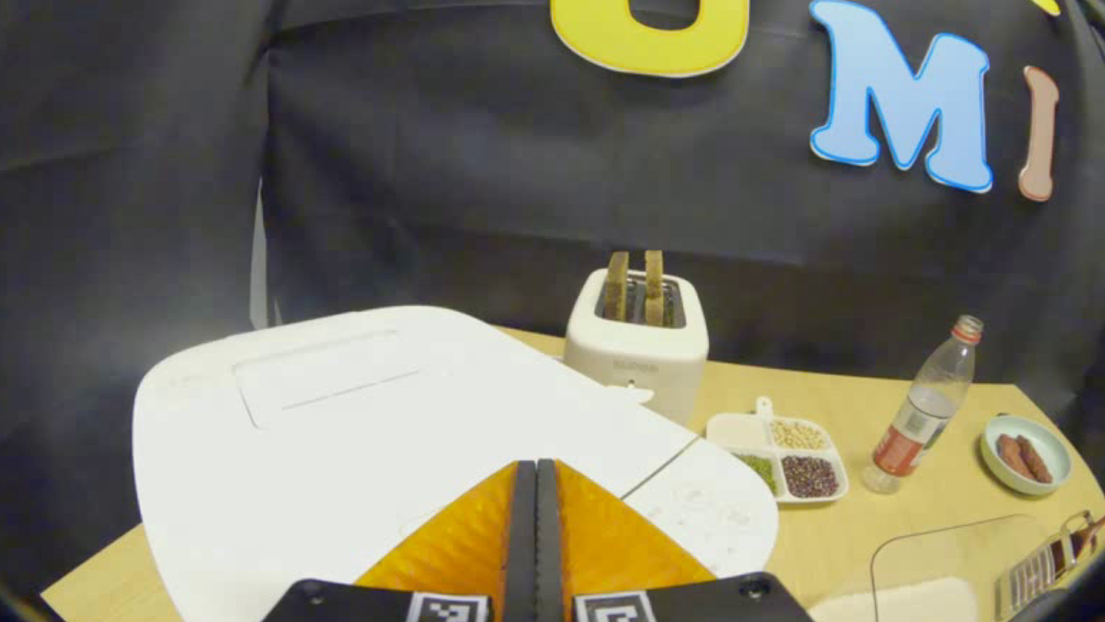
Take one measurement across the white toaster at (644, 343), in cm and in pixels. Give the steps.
True span ≈ 13.3 cm
Endpoints: (568, 326), (705, 357)
Span in pixels = √((705 − 568)² + (357 − 326)²) = 140 px
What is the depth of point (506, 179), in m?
0.685
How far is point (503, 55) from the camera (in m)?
0.621
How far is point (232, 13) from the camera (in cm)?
57.6
